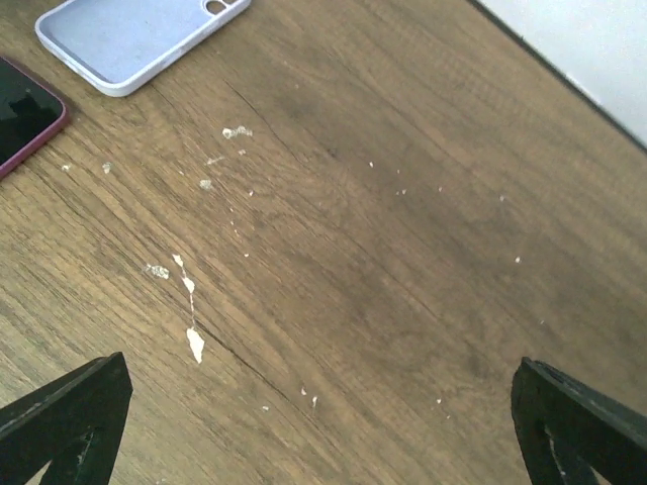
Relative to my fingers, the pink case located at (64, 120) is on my left.
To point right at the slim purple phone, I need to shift 18.5 centimeters left and 4.1 centimeters up.
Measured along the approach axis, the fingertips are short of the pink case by 18.7 centimeters.
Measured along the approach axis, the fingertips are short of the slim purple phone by 18.3 centimeters.
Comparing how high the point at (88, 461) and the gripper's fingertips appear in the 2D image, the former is lower.
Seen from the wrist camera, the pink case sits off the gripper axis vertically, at 3.6 centimeters up.
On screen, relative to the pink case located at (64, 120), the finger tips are lower.
